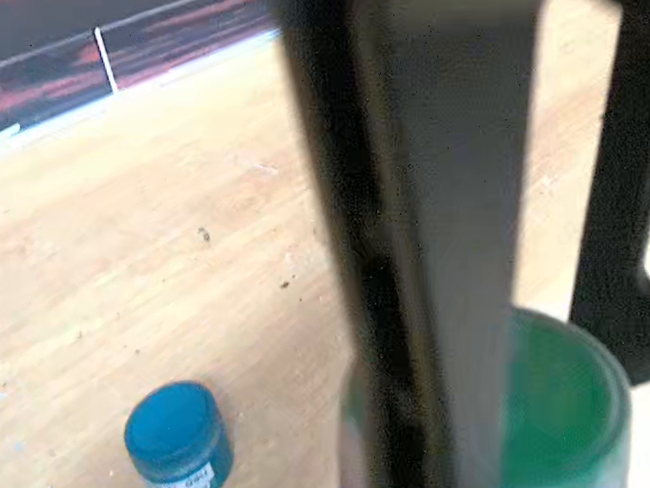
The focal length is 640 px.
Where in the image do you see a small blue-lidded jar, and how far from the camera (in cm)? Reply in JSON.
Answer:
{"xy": [178, 440], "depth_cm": 26.6}

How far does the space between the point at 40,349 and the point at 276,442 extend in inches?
5.31

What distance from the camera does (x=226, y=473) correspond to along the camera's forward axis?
29.0 centimetres

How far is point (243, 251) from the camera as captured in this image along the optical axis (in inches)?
15.19

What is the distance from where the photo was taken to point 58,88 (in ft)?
1.75

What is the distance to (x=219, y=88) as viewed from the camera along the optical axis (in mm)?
522

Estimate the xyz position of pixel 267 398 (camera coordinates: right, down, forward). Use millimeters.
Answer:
(-21, 63, 313)

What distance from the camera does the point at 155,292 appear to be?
0.37 metres

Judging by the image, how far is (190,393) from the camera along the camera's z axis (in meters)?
0.28

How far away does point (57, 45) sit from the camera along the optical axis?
1.693ft

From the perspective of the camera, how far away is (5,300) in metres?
0.39

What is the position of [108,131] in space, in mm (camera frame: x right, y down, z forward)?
(-147, -79, 493)
